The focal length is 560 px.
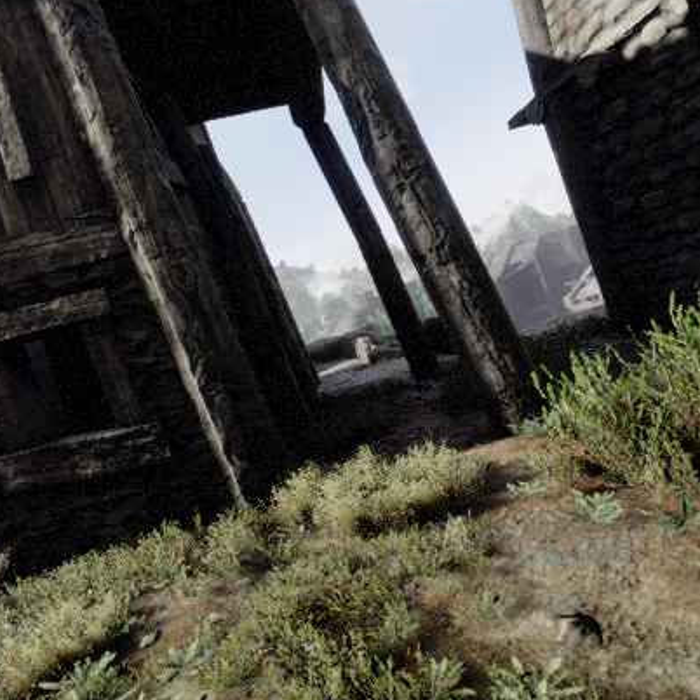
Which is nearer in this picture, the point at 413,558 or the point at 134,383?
the point at 413,558

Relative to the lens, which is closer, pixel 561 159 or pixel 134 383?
pixel 134 383

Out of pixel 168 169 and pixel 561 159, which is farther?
pixel 561 159

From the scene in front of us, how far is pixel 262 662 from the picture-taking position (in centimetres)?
214

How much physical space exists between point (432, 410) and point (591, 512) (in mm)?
3274

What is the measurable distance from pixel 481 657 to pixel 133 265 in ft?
11.6

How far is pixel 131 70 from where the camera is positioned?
20.2 ft

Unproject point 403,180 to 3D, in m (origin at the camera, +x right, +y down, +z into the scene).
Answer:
(0.37, -1.26, 4.13)

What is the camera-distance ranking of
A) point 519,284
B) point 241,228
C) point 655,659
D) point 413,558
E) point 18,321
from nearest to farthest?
1. point 655,659
2. point 413,558
3. point 18,321
4. point 241,228
5. point 519,284

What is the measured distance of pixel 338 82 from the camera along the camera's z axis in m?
4.24

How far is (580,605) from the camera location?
6.79 feet

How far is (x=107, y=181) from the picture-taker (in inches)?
163

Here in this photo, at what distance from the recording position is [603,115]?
658cm

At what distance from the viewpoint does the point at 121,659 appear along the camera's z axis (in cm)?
253

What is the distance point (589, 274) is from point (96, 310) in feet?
96.0

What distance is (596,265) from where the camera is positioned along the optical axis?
285 inches

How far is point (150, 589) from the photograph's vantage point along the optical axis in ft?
10.7

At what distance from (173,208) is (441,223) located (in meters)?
2.08

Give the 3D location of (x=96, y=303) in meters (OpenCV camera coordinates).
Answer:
(-2.01, -0.37, 4.15)

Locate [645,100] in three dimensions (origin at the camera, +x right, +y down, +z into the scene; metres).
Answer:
(2.97, -2.59, 6.07)

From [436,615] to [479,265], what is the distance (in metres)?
2.60

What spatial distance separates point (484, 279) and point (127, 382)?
2.81m

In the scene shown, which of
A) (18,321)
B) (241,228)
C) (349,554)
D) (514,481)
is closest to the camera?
(349,554)
